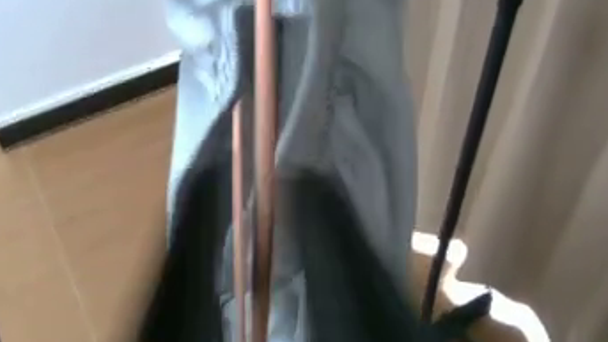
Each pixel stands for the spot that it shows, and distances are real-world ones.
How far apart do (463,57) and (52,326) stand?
107.8 cm

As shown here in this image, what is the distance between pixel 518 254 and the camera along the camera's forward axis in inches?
48.10

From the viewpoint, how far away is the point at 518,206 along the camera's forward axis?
44.54 inches

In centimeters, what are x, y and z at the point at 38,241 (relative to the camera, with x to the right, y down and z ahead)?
(-74.1, 19.8, 151.4)

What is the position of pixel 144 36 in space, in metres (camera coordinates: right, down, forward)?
(-0.537, -0.452, 1.913)

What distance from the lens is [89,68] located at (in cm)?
186.3

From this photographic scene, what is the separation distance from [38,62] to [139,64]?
1.125 ft

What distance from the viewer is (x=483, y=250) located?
1249mm

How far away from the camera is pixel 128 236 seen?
1.526m

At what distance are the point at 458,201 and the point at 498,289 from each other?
465mm

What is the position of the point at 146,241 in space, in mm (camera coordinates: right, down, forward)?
(-425, 192, 1505)

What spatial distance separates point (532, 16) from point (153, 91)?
142.5 centimetres

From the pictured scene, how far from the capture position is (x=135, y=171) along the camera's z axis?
171.3 cm

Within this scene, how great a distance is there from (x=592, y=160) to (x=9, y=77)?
1.590m

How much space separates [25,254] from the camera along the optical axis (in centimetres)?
148.1

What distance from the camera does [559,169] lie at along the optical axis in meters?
1.045

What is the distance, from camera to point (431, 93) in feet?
3.814

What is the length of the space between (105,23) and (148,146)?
16.50 inches
